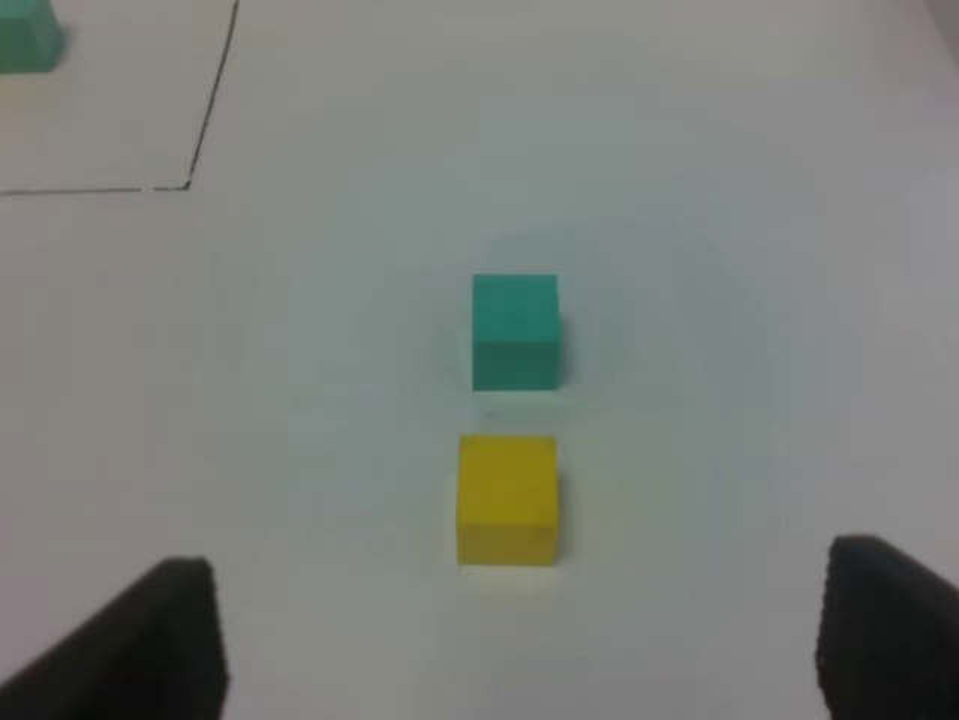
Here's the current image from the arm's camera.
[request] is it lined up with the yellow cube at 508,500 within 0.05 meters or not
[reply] no
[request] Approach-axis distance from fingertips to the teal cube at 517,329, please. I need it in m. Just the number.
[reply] 0.286
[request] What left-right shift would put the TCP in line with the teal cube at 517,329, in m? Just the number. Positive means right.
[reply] 0.022
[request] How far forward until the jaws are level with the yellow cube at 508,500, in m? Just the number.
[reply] 0.211
